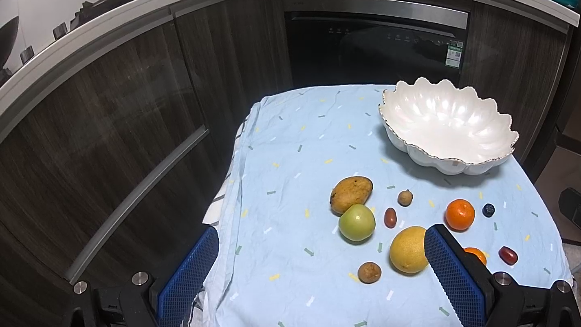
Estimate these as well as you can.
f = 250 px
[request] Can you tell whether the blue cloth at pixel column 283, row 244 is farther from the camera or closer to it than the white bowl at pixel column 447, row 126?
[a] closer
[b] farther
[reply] a
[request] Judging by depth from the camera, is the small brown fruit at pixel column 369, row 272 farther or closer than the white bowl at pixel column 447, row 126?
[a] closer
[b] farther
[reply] a
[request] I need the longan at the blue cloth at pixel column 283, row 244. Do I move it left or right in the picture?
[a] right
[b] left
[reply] b
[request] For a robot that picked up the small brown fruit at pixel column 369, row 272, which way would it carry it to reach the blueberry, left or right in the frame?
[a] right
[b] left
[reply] a
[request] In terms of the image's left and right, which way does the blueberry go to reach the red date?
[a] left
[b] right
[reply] a
